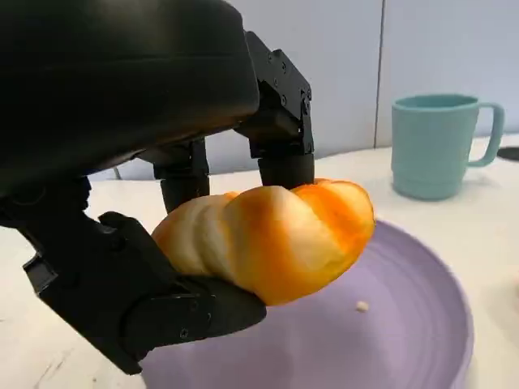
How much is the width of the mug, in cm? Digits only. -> 10.5
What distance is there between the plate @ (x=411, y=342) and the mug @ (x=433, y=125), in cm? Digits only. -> 20.2
